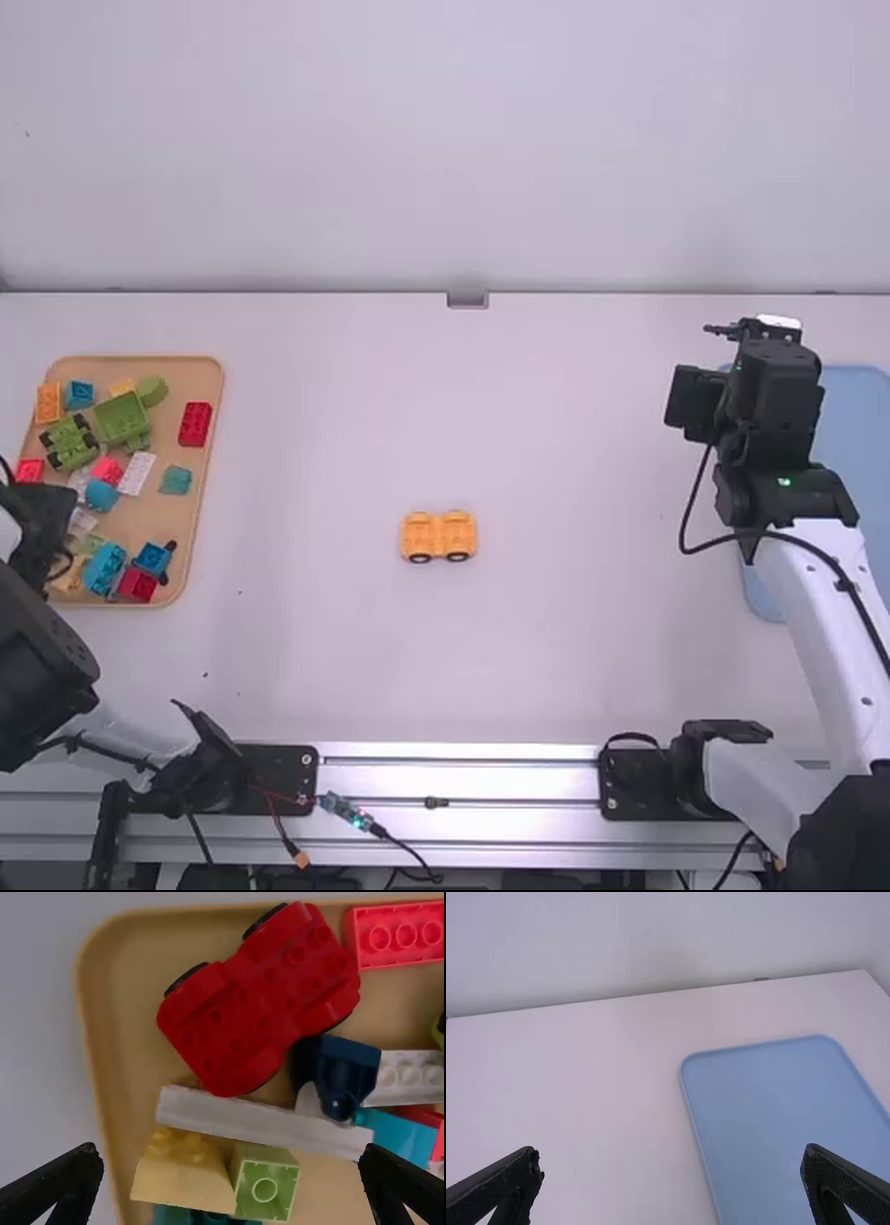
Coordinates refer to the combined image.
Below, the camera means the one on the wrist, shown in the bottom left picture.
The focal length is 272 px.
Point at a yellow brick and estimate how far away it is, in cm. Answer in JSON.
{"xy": [184, 1173], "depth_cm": 11.9}
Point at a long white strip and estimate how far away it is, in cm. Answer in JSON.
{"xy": [259, 1123], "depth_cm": 13.0}
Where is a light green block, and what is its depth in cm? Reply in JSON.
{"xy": [265, 1181], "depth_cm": 13.7}
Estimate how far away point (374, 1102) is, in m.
0.15
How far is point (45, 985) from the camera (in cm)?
13.3
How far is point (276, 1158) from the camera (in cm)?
13.9
